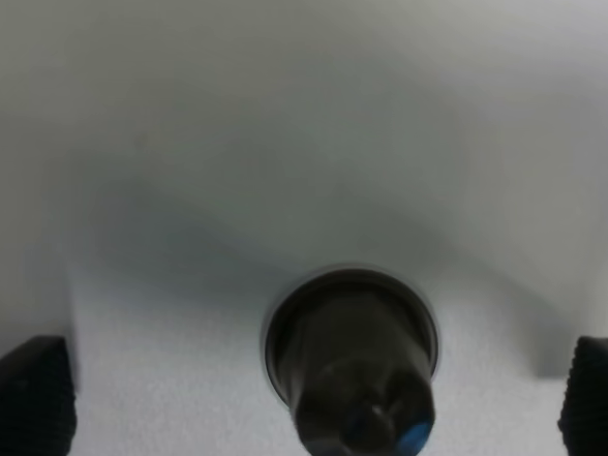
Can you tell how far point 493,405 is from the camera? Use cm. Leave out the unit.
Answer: 12.7
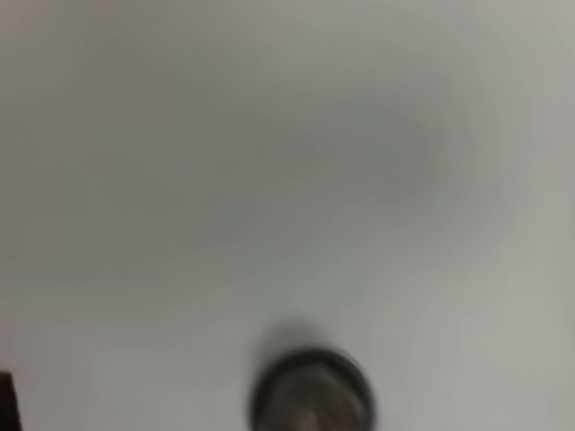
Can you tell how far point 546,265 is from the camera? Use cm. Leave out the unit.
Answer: 23.2
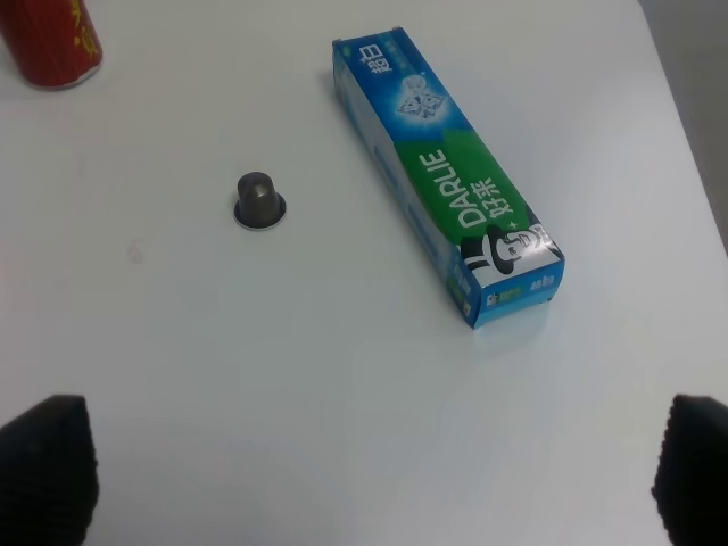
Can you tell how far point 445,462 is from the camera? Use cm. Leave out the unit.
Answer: 37.0
